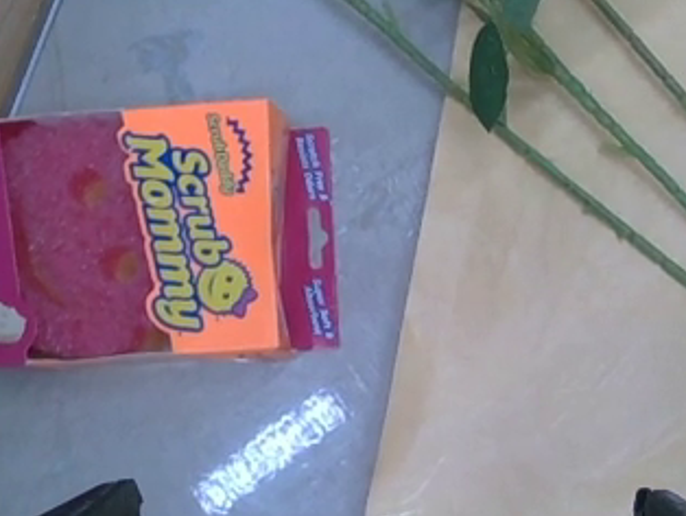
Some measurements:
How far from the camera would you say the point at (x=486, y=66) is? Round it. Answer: 34 cm.
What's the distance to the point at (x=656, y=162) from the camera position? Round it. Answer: 37 cm.
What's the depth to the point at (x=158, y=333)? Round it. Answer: 35 cm.
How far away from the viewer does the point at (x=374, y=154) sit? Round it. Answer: 39 cm.
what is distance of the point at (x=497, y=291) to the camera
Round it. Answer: 37 cm.
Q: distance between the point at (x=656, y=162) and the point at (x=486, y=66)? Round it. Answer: 9 cm.
